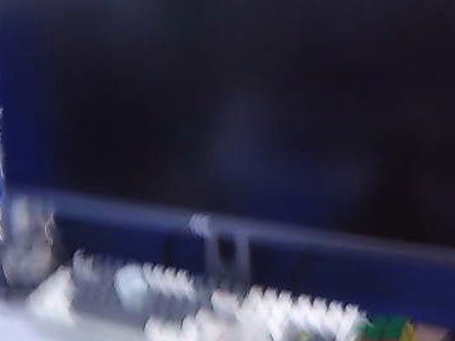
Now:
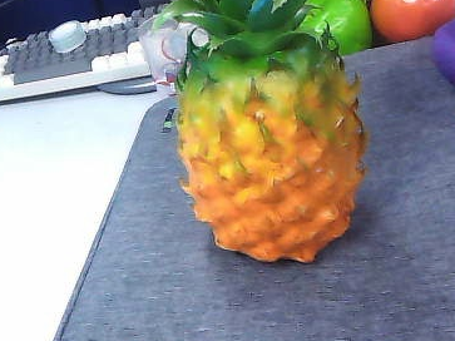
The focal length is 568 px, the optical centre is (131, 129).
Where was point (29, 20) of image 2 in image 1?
[99, 242]
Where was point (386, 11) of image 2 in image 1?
out of view
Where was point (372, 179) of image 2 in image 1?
out of view
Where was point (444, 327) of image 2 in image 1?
out of view
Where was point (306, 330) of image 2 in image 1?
out of view
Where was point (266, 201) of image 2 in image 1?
out of view
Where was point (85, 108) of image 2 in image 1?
out of view
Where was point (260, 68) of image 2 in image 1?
out of view
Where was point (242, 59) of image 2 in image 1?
out of view
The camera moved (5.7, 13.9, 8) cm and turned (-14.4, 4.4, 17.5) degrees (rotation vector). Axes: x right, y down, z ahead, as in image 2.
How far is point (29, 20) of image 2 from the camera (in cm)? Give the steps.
Same point in image 1: (99, 242)
Lens distortion: small
Without the rotation = (99, 242) rotated by (14.4, -4.4, -17.5) degrees = (70, 111)
Shift in y = 111 − 20 = 91 px
Pixels from centre = 111 − 129 = -18 px
Depth = (focal length × move down − pixels from centre × move ahead) / shift = (568 × 13.9 − (-18) × 8) / 91 = (7895.2 − (-144)) / 91 = 8039.2 / 91 = 88.3 cm
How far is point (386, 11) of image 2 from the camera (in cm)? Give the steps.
Same point in image 1: out of view, so can't triangulate
Depth ≈ 50.1 cm
